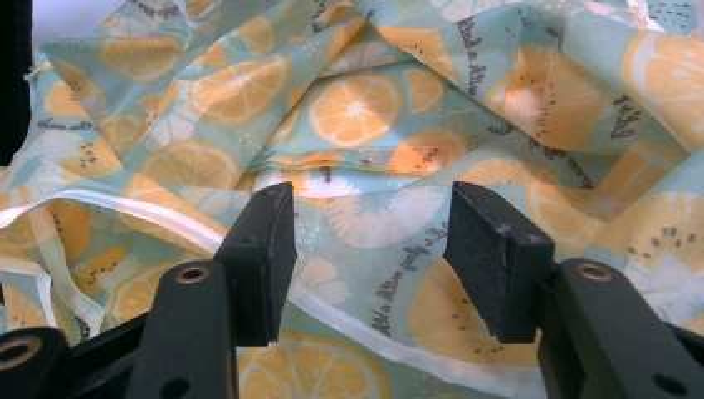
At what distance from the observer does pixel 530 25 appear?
124 millimetres

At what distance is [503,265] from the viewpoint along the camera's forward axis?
70 mm

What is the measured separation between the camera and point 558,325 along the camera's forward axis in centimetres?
6.3

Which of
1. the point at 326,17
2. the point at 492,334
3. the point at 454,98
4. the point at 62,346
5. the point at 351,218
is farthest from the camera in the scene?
the point at 326,17

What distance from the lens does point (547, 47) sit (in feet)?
0.402

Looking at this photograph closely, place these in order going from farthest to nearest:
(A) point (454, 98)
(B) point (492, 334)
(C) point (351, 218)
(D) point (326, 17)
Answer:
(D) point (326, 17) → (A) point (454, 98) → (C) point (351, 218) → (B) point (492, 334)

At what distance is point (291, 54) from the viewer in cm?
18.2

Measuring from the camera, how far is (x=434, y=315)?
102mm

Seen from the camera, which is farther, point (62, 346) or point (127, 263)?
point (127, 263)

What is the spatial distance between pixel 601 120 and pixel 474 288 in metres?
0.079

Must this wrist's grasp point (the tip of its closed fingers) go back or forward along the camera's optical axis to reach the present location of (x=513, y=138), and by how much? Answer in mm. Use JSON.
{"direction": "forward", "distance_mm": 31}

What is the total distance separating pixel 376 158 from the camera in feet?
0.558

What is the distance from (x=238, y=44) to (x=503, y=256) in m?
0.187

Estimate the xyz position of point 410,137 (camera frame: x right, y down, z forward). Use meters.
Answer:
(0.029, -0.030, 0.173)

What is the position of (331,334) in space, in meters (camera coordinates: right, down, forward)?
(-0.006, 0.041, 0.109)

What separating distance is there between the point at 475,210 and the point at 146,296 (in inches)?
4.51

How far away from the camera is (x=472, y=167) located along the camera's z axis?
0.459 feet

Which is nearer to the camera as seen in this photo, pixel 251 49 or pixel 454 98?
pixel 454 98

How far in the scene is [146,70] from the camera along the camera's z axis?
222 millimetres

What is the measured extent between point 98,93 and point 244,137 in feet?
0.366

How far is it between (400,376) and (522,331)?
1.85 inches

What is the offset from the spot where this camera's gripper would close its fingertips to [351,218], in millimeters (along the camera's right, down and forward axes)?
(-9, 1, 24)

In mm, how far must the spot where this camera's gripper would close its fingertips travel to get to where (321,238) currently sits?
31

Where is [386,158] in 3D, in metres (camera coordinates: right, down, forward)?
(0.016, -0.019, 0.169)

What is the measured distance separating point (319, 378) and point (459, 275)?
0.185 ft

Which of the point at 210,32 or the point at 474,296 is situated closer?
the point at 474,296

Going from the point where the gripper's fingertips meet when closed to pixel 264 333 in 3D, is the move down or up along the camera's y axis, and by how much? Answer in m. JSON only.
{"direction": "down", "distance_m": 0.021}
